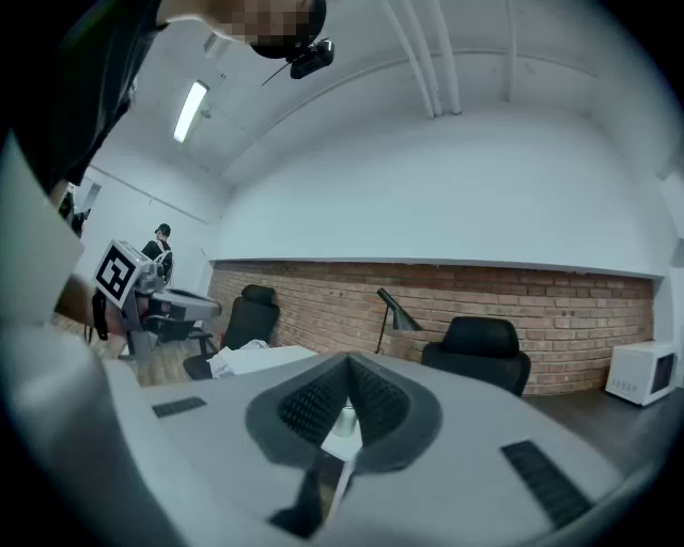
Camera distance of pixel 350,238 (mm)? Approximately 1054 mm.
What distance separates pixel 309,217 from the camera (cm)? About 133.1 cm.
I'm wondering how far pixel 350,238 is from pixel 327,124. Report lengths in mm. I'd say 1750 mm.
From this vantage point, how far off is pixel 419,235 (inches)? 32.9 in.
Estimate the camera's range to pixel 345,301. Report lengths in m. 1.095 m, roughly.
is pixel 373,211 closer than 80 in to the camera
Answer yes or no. yes
